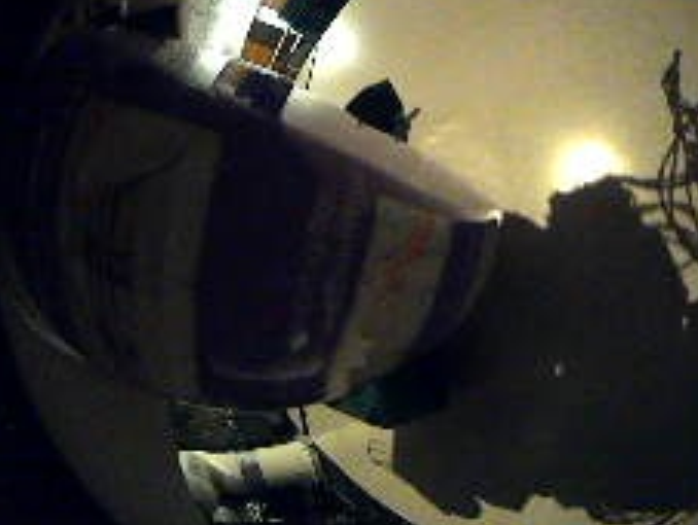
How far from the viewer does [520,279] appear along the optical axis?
0.258 feet

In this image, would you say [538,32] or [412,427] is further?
[412,427]

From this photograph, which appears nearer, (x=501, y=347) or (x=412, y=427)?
(x=501, y=347)

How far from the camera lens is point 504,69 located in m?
0.077

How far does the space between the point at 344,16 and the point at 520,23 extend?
514mm

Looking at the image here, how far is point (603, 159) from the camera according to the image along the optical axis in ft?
0.148

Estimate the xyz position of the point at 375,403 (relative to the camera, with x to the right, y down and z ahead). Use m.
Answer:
(0.010, 0.073, 0.113)

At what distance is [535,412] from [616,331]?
51 mm

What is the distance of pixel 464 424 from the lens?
0.330 feet

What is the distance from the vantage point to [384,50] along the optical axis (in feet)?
0.602

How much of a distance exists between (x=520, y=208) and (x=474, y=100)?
0.072m

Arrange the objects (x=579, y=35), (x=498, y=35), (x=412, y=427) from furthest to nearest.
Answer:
(x=412, y=427), (x=498, y=35), (x=579, y=35)

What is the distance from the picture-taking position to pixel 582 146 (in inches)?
2.05

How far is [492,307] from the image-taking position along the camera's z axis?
0.090 meters

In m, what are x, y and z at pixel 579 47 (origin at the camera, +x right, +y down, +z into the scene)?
(0.098, -0.097, 0.039)

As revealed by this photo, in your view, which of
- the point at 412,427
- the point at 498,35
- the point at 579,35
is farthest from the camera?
the point at 412,427

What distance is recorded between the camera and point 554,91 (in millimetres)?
57

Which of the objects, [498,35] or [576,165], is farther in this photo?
[498,35]

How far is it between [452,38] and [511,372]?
21.3cm

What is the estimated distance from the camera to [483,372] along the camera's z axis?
0.305 ft

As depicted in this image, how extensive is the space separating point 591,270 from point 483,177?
6.6cm

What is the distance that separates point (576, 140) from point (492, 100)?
53mm

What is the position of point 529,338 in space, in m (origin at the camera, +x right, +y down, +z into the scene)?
(0.070, 0.035, 0.075)
